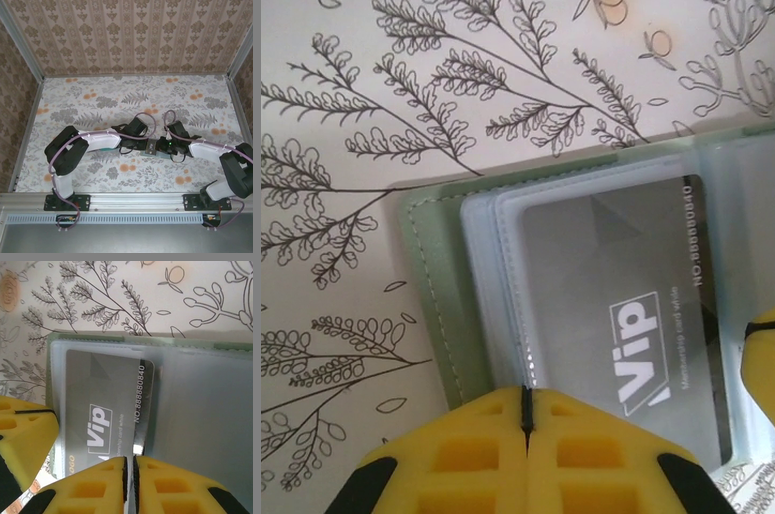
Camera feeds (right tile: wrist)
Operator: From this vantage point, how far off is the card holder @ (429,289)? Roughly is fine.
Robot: 9 centimetres
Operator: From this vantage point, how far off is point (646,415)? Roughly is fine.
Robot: 11 centimetres
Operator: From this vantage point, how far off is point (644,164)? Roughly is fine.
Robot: 11 centimetres
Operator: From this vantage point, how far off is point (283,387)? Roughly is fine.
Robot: 9 centimetres
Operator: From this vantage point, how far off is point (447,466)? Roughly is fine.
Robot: 7 centimetres
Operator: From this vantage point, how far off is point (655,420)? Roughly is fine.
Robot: 11 centimetres
